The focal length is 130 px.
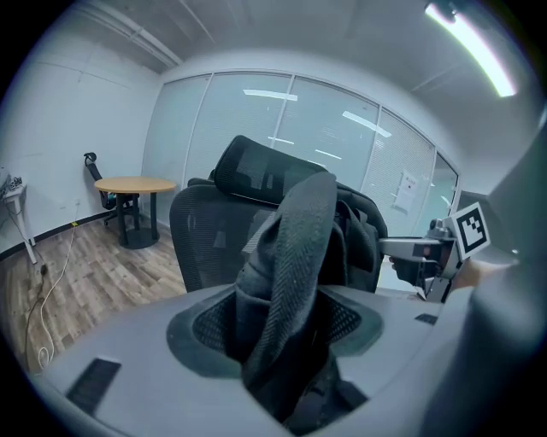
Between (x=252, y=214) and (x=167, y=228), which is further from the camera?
(x=167, y=228)

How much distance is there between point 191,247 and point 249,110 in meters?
1.560

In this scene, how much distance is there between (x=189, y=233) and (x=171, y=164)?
6.140 feet

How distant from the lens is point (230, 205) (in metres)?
0.297

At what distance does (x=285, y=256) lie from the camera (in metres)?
0.076

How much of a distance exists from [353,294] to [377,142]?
1.719 meters

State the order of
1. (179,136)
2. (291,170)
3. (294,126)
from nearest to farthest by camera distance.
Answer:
(291,170), (294,126), (179,136)

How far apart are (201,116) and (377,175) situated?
86.38 inches

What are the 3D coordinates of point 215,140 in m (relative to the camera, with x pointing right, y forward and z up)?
(-0.675, 1.297, 0.924)

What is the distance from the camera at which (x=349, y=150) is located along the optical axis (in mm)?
1143

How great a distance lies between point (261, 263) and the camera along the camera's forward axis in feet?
0.305

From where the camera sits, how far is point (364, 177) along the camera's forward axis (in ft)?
3.903

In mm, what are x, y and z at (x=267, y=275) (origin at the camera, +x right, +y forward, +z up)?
(-4, 88, -40)

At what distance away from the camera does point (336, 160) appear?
119.3cm

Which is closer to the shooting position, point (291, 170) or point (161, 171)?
point (291, 170)

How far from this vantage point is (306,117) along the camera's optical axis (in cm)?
111.4

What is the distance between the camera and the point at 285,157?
0.361m

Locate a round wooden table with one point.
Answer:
(133, 184)
